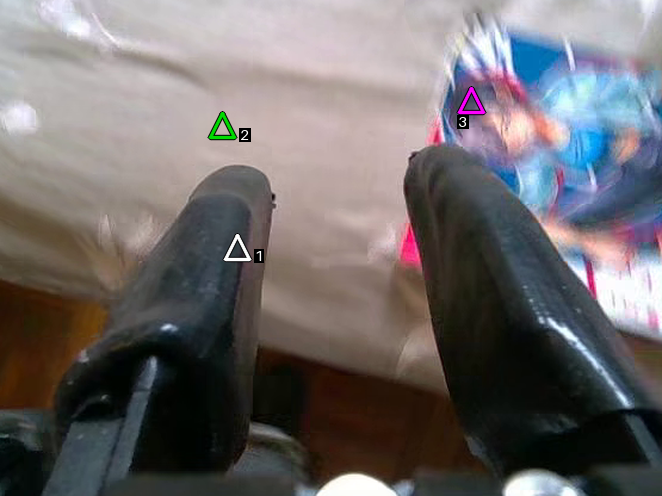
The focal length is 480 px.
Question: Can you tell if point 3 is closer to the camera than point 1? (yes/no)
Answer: no

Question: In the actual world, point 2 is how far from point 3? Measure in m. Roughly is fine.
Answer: roughly 0.15 m

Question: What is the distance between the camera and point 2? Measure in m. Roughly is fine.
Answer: roughly 0.28 m

